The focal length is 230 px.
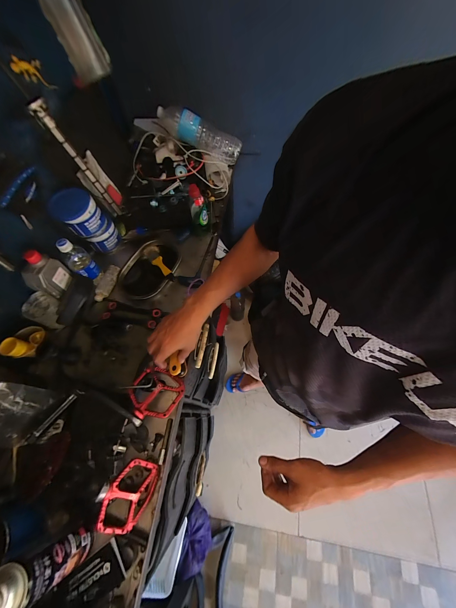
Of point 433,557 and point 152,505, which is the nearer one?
point 152,505

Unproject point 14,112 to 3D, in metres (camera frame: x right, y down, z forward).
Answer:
(-0.428, -0.384, 0.453)

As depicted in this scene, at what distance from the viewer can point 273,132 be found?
0.880 m

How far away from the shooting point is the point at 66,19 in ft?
1.102

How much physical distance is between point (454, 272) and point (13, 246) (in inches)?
29.18

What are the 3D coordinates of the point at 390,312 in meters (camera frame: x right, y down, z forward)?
(0.131, 0.007, 0.182)

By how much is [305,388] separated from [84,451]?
1.597ft

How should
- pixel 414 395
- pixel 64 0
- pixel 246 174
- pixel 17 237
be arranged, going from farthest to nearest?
pixel 246 174 > pixel 17 237 > pixel 64 0 > pixel 414 395

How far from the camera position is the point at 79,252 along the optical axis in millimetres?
619

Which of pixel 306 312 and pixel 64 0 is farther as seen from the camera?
pixel 64 0

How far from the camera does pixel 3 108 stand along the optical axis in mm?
438

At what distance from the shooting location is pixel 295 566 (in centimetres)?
97.2

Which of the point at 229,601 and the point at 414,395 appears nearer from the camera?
the point at 414,395

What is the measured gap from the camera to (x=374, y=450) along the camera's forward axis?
0.368 meters

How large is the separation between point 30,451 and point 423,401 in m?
0.735

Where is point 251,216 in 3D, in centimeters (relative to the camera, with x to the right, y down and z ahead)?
(12.4, -47.0, 121.5)

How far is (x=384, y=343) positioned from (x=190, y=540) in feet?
4.141

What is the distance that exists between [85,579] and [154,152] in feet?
3.871

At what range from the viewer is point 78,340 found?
60.4cm

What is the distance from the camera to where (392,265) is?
0.167 metres

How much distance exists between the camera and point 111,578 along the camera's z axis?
0.395 m

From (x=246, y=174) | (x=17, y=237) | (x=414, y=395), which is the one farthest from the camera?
(x=246, y=174)

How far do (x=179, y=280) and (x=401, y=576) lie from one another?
1.555m
